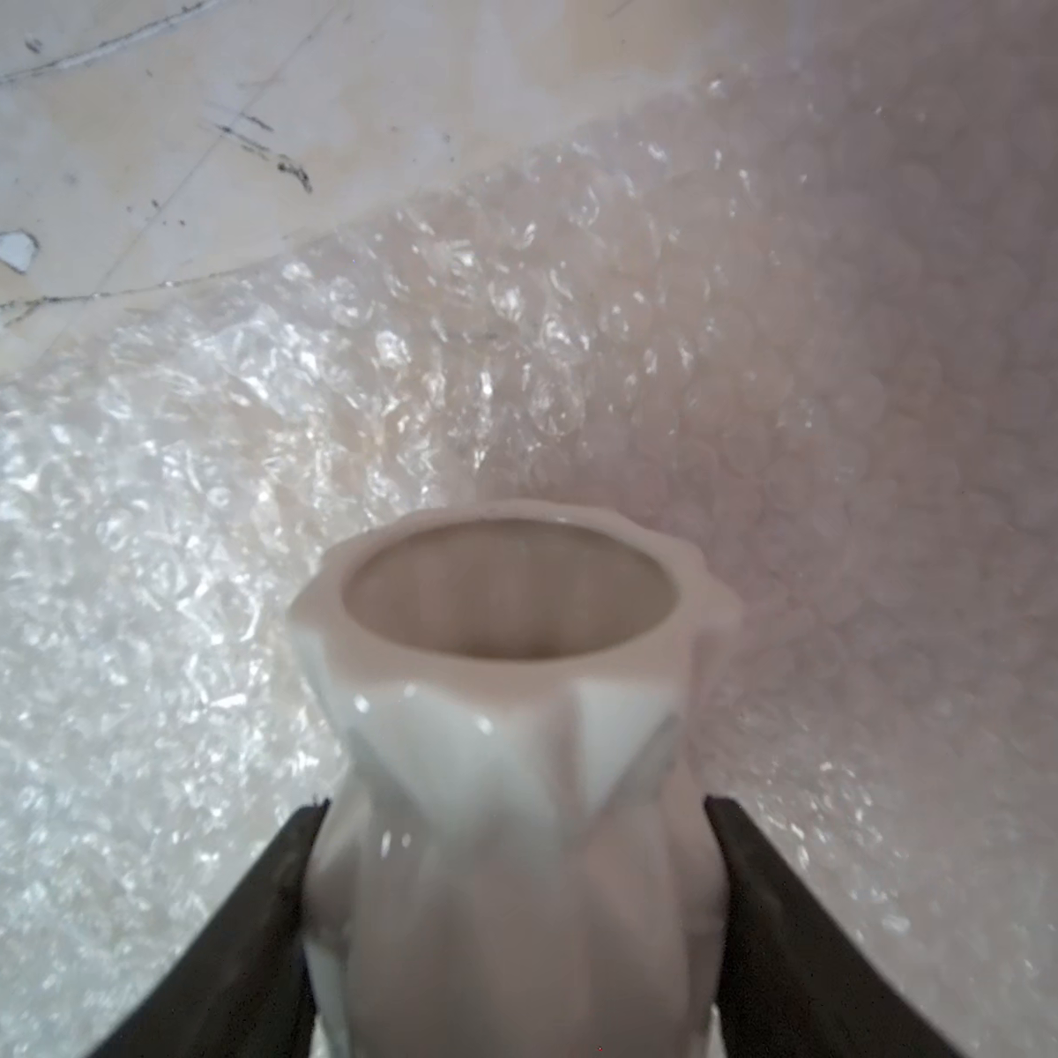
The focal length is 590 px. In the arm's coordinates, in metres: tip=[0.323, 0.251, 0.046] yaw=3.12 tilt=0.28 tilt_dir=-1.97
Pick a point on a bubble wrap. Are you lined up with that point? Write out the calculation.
Bubble wrap: pixel (24, 642)
Where the gripper would land: (495, 735)
Error right in the image: about -0.092 m
Error up in the image: about 0.023 m
Image right, in the arm's axes = (cos(yaw), sin(yaw)) = (cos(3.12), sin(3.12)) = (-1.000, 0.022)
Image up, in the arm's axes = (-sin(yaw), cos(yaw)) = (-0.022, -1.000)
Move = error right * image right + error up * image up = -0.092 * (-1.000, 0.022) + 0.023 * (-0.022, -1.000) = (0.091, -0.025) m
New position = tip + move = (0.323, 0.251) + (0.091, -0.025) = (0.414, 0.226) m
Distance to move = sqrt(0.091^2 + (-0.025)^2) = 0.094 m
Lined up (within 0.02 m)? 0.094 >= 0.02, so no
